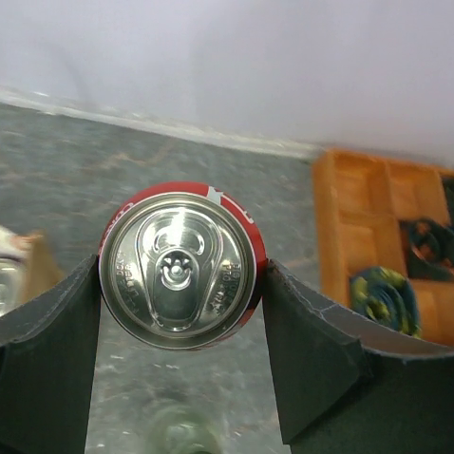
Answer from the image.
**what depth is the red can at pixel (183, 258) at**
approx. 13.0 cm

**How wide is the red can at pixel (183, 258), so I know how far to open the claw?**
approx. 6.0 cm

